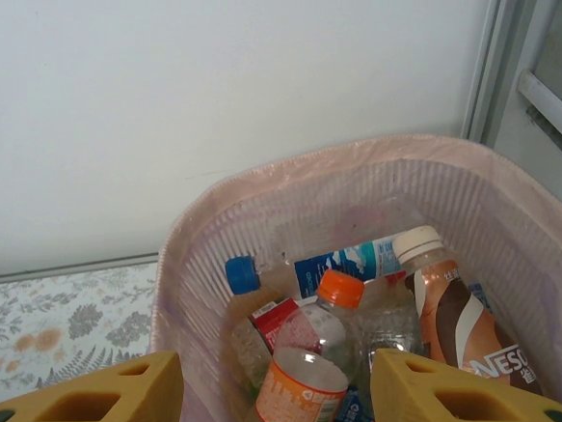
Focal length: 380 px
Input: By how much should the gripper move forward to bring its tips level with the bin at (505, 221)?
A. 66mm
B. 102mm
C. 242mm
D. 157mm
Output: D.
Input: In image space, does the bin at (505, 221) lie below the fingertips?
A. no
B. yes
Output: A.
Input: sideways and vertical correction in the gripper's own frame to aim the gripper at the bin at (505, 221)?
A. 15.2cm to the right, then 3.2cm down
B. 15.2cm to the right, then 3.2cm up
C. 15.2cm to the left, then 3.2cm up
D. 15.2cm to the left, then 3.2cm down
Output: A.
